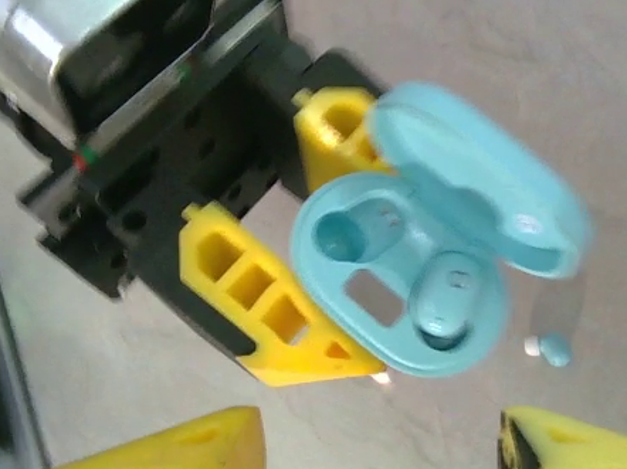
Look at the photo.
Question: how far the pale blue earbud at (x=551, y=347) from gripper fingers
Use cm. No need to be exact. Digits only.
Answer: 27

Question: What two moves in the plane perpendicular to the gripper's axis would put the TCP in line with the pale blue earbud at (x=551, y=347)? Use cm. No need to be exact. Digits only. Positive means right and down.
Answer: 11, 14

